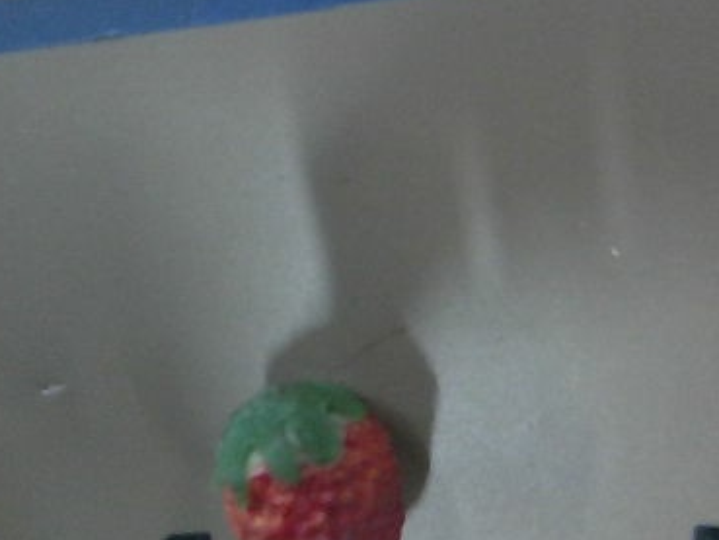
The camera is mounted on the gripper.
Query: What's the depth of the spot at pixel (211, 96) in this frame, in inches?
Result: 6.2 inches
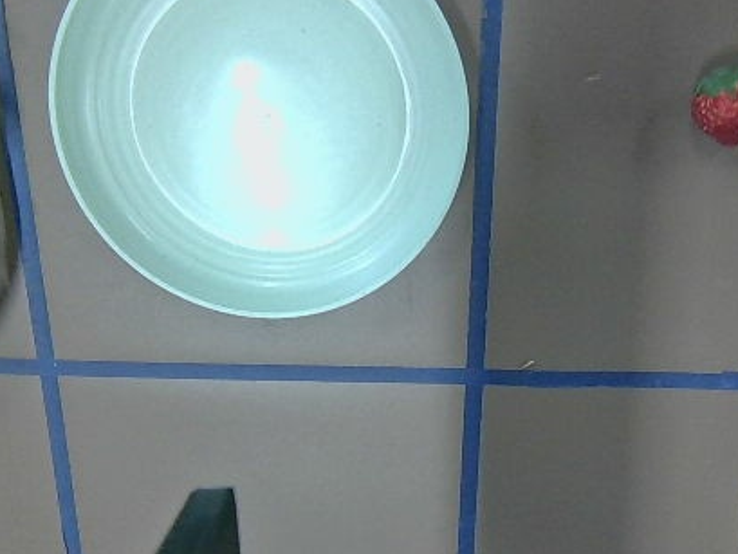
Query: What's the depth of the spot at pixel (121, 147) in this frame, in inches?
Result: 16.9 inches
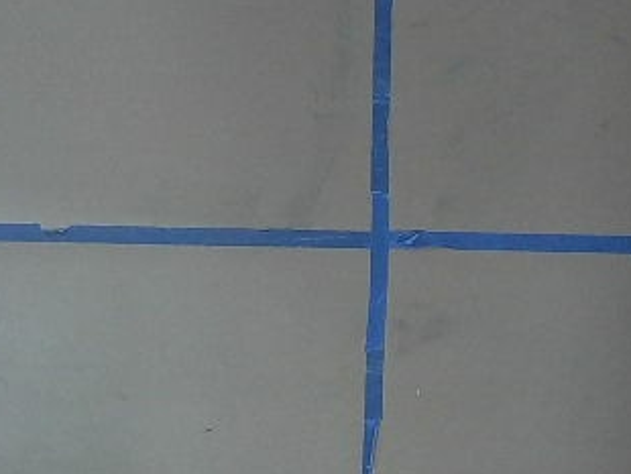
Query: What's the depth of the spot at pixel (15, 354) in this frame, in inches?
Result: 20.6 inches
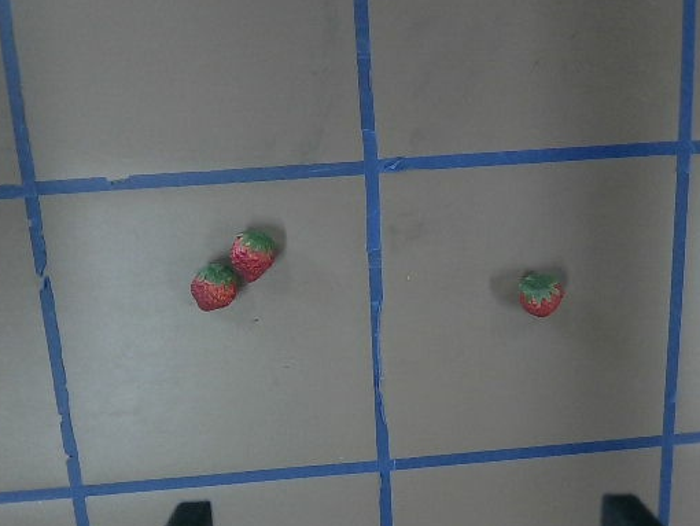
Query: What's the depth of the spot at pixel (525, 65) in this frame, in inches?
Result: 18.3 inches
